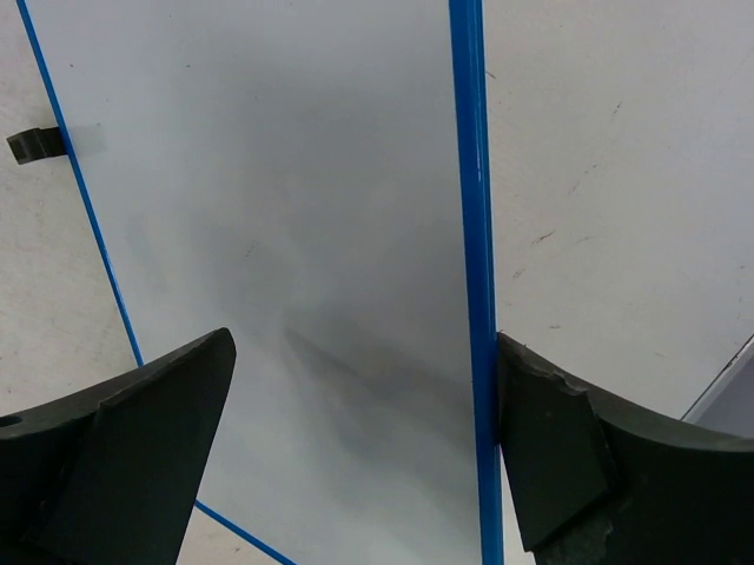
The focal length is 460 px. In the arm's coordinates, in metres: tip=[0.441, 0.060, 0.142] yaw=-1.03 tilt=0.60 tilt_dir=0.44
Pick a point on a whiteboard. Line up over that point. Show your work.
Whiteboard: at (271, 170)
Where the gripper would land: (357, 340)
Offset right in the picture ≈ -0.028 m
Offset up in the picture ≈ 0.053 m
Picture right, in the arm's axes = (cos(yaw), sin(yaw)) = (cos(-1.03), sin(-1.03)) = (0.515, -0.857)
Picture up, in the arm's axes = (-sin(yaw), cos(yaw)) = (0.857, 0.515)
Move = offset right × picture right + offset up × picture up = -0.028 × (0.515, -0.857) + 0.053 × (0.857, 0.515) = (0.031, 0.051) m
Goal = tip + move = (0.441, 0.060) + (0.031, 0.051) = (0.472, 0.111) m
Length of the move = √(0.031² + 0.051²) = 0.060 m
Already lined up (within 0.02 m)? 0.060 ≥ 0.02, so no
